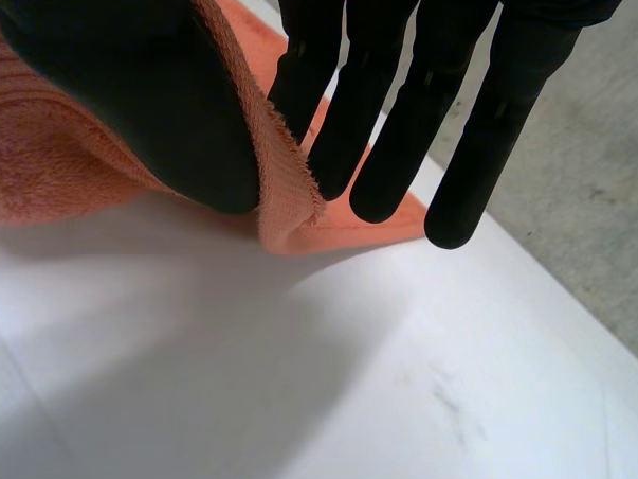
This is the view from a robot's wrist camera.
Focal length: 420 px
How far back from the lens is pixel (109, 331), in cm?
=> around 14.4 centimeters
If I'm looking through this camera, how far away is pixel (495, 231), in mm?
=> around 496 millimeters
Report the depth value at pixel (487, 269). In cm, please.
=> around 38.5 centimeters
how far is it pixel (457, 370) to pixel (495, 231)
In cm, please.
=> around 29.4 centimeters
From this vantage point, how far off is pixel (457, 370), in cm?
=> around 24.6 centimeters
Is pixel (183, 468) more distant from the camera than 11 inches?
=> nope
